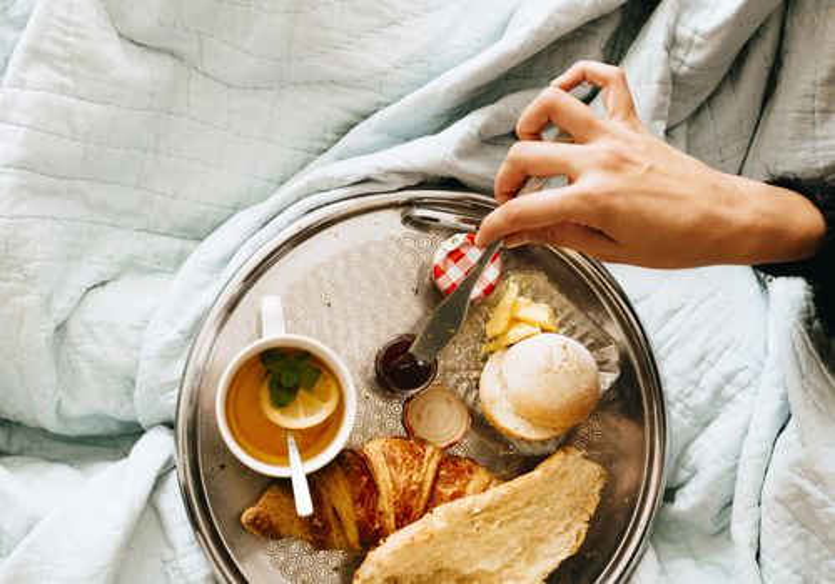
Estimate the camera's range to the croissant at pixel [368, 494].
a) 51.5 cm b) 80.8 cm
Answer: b) 80.8 cm
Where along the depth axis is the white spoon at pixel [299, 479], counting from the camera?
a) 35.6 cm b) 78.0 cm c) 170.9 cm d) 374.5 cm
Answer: b) 78.0 cm
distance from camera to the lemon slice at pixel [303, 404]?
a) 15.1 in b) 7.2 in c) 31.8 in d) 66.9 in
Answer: c) 31.8 in
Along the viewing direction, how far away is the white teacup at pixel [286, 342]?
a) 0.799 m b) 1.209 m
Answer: a) 0.799 m
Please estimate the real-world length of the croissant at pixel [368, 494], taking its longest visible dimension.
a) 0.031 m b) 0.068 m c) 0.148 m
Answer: c) 0.148 m
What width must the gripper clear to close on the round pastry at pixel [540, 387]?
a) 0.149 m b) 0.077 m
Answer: b) 0.077 m
